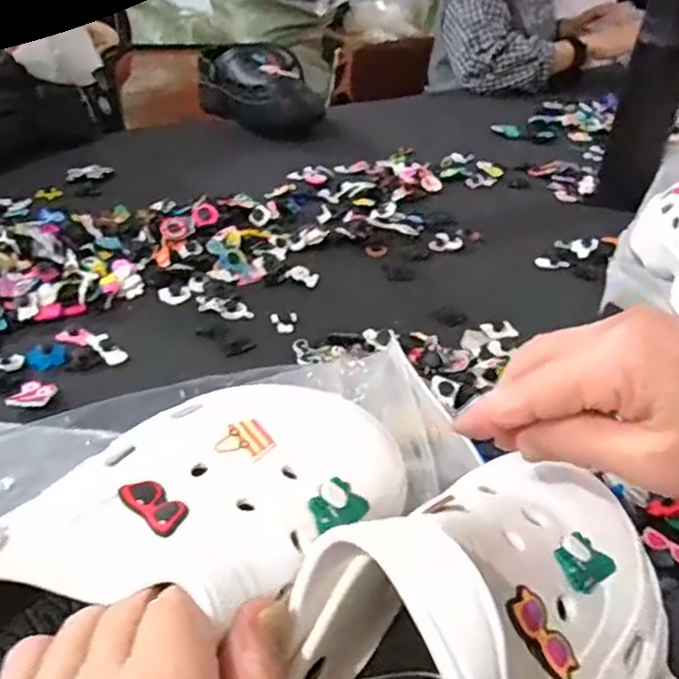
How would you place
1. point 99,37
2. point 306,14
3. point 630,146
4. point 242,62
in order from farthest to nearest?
point 306,14 → point 99,37 → point 242,62 → point 630,146

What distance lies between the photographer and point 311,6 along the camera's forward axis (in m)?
2.600

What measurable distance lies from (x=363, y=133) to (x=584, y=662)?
0.888 meters

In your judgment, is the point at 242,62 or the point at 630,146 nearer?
the point at 630,146

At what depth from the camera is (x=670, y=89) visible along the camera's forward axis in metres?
0.727

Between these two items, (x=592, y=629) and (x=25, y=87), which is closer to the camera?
(x=592, y=629)

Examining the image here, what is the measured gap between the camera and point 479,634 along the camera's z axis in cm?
17.7

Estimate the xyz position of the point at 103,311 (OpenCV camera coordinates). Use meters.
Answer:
(-0.195, -0.023, 0.545)

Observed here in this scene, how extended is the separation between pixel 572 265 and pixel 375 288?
0.680 ft

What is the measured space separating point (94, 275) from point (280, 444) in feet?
1.162

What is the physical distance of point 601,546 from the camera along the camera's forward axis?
273mm

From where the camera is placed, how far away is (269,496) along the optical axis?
261 millimetres

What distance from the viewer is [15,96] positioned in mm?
800

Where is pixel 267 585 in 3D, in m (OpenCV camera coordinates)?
(-0.025, 0.085, 0.228)

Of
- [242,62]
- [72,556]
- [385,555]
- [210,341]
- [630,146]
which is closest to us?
[385,555]

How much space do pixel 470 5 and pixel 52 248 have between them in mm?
976

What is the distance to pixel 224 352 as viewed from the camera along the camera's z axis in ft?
1.656

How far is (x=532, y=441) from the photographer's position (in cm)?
26.4

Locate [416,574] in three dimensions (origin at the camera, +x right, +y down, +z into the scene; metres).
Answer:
(0.021, 0.064, 0.181)

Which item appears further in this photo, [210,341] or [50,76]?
[50,76]

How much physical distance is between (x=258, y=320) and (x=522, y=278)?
0.268 meters

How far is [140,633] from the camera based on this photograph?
18.7cm

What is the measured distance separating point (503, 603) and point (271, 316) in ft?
1.176
